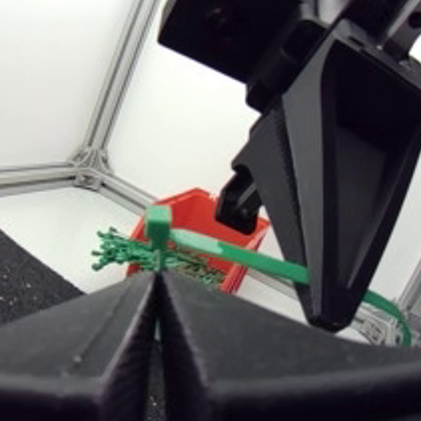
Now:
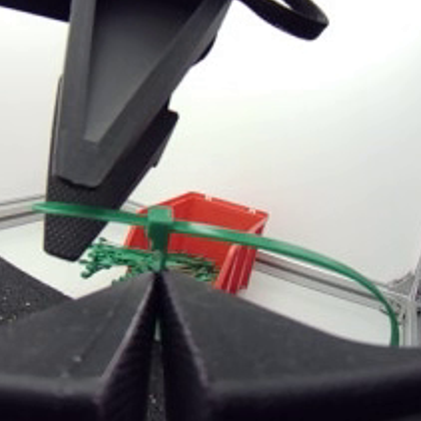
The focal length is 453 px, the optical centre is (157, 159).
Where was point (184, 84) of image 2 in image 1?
[203, 78]
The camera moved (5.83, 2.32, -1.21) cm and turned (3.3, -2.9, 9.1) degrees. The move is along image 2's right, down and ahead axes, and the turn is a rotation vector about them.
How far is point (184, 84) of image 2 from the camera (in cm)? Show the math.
In image 1: (203, 78)
Lens distortion: small
With the camera's turn undone = (203, 78) rotated by (-3.3, 2.9, -9.1) degrees = (214, 96)
Disparity in x = 214 - 184 = 30 px
Pixels from centre = 214 - 157 = 57 px
Depth = (focal length · move right - pixels from centre · move ahead) / disparity = (453 · 5.83 - 57 · (-1.21)) / 30 = (2640.99 - (-68.97)) / 30 = 2709.96 / 30 = 90.3 cm
